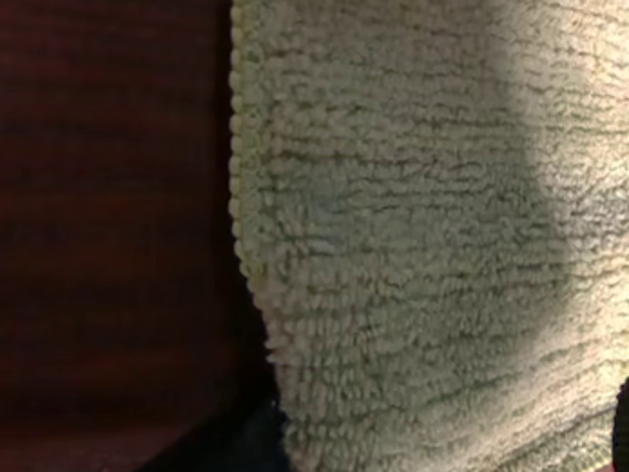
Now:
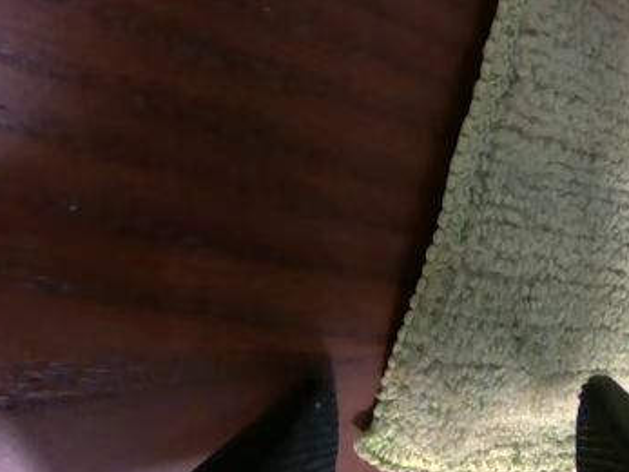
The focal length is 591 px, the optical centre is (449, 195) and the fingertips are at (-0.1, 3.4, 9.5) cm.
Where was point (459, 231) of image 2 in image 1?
[259, 277]
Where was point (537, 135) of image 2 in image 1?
[321, 155]
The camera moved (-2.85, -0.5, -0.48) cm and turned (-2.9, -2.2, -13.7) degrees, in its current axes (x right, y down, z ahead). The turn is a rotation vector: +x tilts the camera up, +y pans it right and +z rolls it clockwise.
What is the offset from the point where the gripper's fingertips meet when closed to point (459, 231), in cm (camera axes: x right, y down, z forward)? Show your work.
Same point in image 1: (259, 277)
Lens distortion: small
With the camera's turn undone = (259, 277) rotated by (2.9, 2.2, 13.7) degrees = (274, 202)
Disparity in x = 274 − 459 = -185 px
Pixels from centre = 274 − 449 = -175 px
Depth = (focal length × move right − pixels from centre × move ahead) ÷ disparity = (591 × (-2.85) − (-175) × (-0.48)) ÷ (-185) = (-1684.35 − 84) ÷ (-185) = -1768.35 ÷ (-185) = 9.6 cm
Right of the camera = (x − centre x) × depth ÷ focal length = (459 − 449) × 9.6 ÷ 591 = 0.2 cm
Down from the camera = (y − centre y) × depth ÷ focal length = (231 − 195) × 9.6 ÷ 591 = 0.6 cm
Offset = (right, down, depth) − fingertips = (0.2, 0.6, 9.6) − (-0.1, 3.4, 9.5) = (0.3, -2.8, 0.1) cm
Between the fingers? no
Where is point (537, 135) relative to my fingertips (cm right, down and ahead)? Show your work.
Same point in image 1: (321, 155)
Lens distortion: small
With the camera's turn undone = (321, 155) rotated by (2.9, 2.2, 13.7) degrees = (360, 99)
Disparity in x = 360 − 537 = -177 px
Pixels from centre = 360 − 449 = -89 px
Depth = (focal length × move right − pixels from centre × move ahead) ÷ disparity = (591 × (-2.85) − (-89) × (-0.48)) ÷ (-177) = (-1684.35 − 42.72) ÷ (-177) = -1727.07 ÷ (-177) = 9.8 cm
Right of the camera = (x − centre x) × depth ÷ focal length = (537 − 449) × 9.8 ÷ 591 = 1.5 cm
Down from the camera = (y − centre y) × depth ÷ focal length = (135 − 195) × 9.8 ÷ 591 = -1.0 cm
Offset = (right, down, depth) − fingertips = (1.5, -1.0, 9.8) − (-0.1, 3.4, 9.5) = (1.6, -4.4, 0.3) cm
Between the fingers? no
